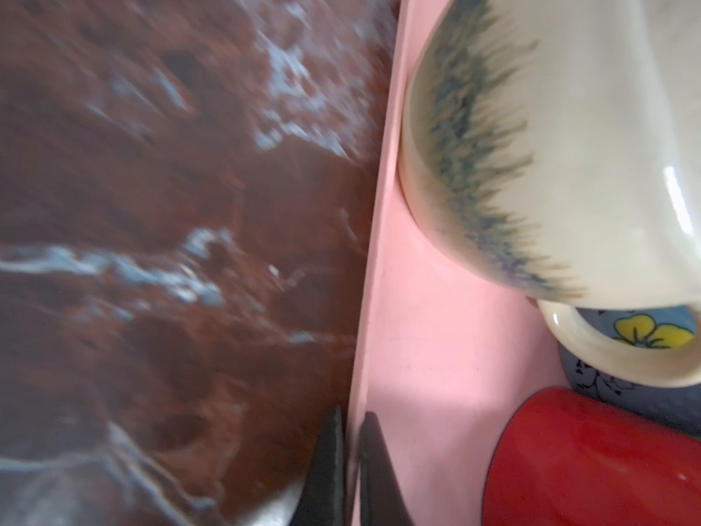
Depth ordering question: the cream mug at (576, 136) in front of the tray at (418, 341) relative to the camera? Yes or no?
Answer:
Yes.
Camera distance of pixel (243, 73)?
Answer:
0.09 metres.
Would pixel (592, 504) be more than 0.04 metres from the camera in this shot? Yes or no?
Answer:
Yes.
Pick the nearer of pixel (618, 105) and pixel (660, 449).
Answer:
Pixel (618, 105).
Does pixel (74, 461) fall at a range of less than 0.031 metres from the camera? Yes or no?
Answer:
No.
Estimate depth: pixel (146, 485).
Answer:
0.08 metres.
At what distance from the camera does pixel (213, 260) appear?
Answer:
0.09 metres.
